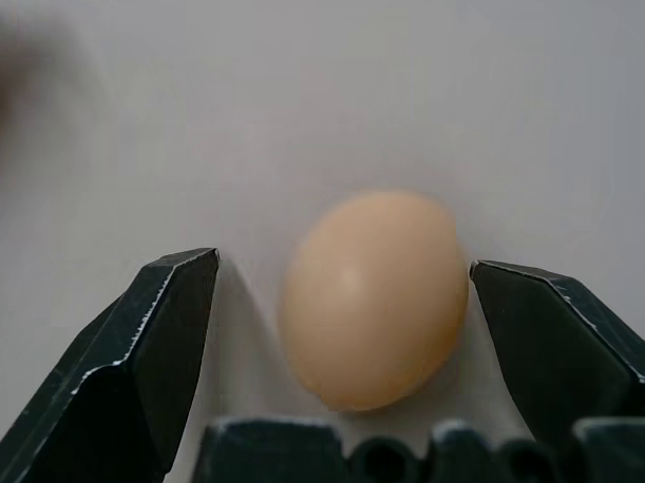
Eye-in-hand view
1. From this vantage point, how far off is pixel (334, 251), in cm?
around 8.2 cm
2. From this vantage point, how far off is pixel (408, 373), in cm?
around 8.3 cm
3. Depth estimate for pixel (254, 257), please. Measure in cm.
around 10.7 cm
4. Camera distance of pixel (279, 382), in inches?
around 3.8 in
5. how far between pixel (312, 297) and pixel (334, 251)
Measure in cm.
around 1.1 cm
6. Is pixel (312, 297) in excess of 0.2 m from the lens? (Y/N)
N
